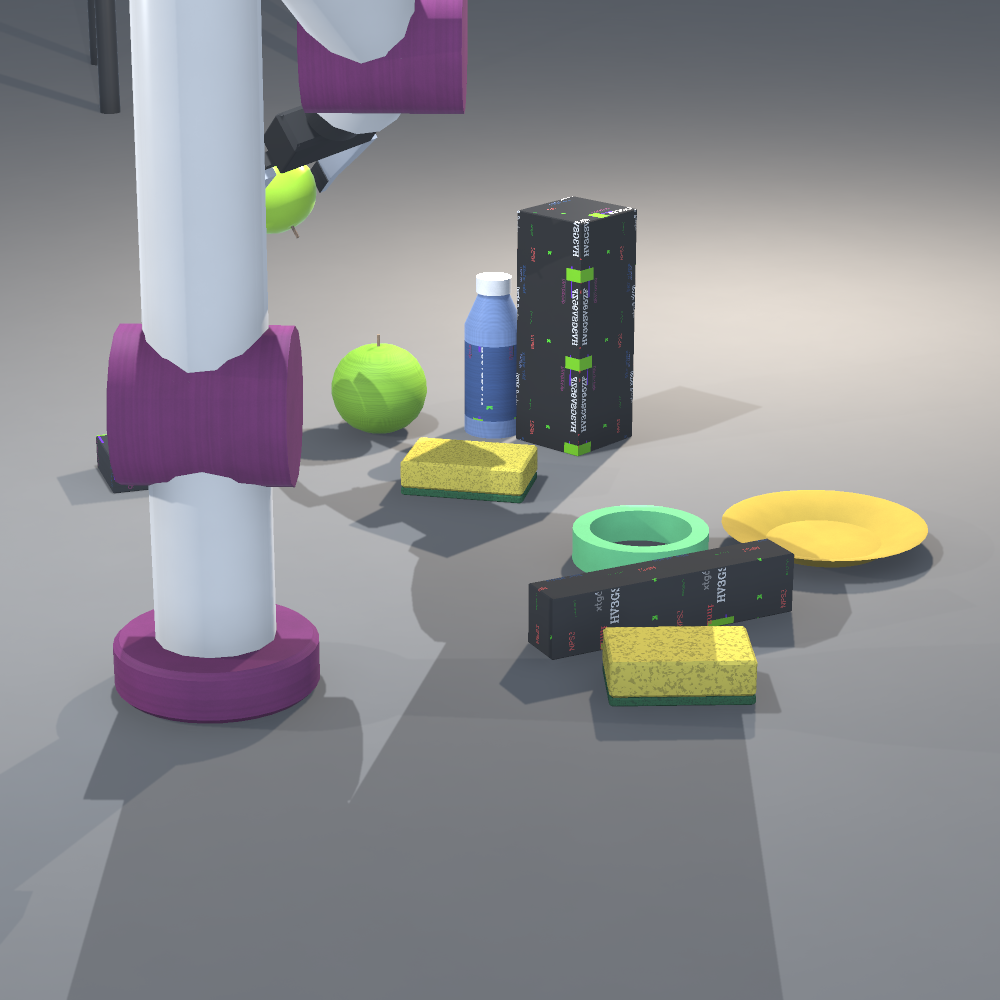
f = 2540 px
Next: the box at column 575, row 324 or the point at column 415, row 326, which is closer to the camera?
box at column 575, row 324
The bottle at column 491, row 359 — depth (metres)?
2.13
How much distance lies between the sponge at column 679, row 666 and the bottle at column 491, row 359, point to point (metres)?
0.56
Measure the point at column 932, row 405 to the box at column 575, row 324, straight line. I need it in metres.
0.37
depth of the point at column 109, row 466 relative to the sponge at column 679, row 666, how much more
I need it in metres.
0.39
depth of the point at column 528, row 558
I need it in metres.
1.89
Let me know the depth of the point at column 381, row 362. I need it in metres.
2.13
